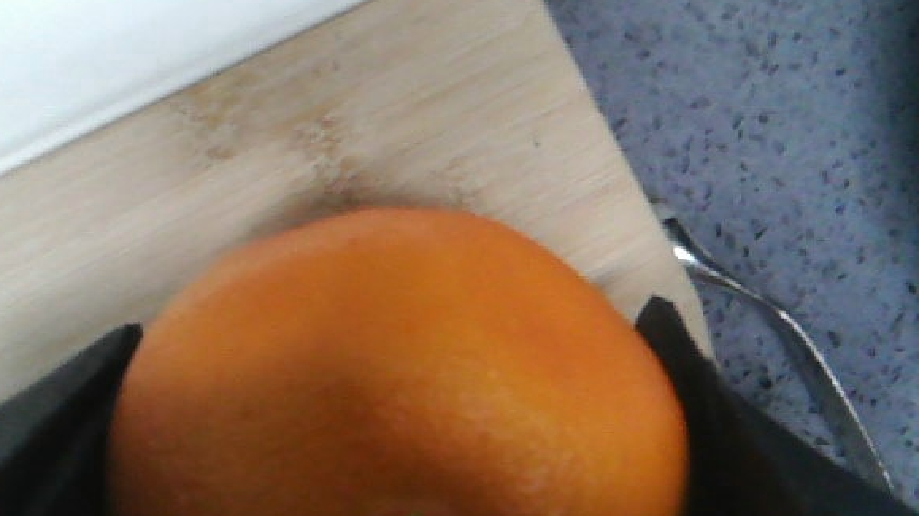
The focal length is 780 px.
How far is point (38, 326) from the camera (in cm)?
13.8
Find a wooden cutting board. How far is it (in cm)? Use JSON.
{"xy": [440, 94], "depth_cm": 14.8}
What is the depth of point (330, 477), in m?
0.076
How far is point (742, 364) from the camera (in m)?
0.159
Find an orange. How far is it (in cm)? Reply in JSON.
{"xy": [391, 427], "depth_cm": 7.7}
